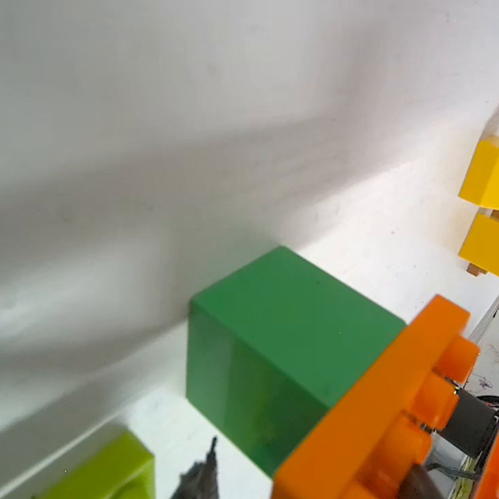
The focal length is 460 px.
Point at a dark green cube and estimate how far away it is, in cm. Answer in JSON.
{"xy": [283, 346], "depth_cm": 9.6}
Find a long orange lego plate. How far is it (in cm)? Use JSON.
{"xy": [341, 463], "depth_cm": 7.7}
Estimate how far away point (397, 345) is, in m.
0.099
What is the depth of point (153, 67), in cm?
6.9
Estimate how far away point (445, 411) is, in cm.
10.2
